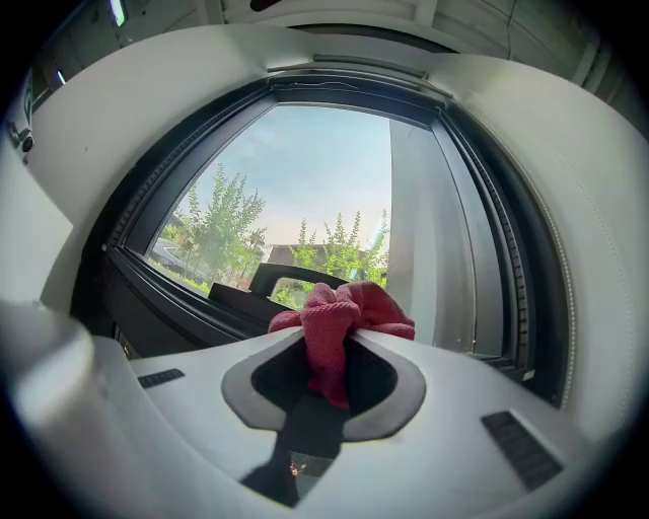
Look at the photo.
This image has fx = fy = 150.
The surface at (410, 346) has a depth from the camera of 0.07 m.
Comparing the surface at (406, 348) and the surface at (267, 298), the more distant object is the surface at (267, 298).
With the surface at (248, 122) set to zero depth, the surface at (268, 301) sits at -0.25 m.
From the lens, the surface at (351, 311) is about 0.09 m away.
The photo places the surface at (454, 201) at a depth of 0.30 m.
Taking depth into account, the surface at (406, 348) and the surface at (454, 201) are 0.40 m apart.
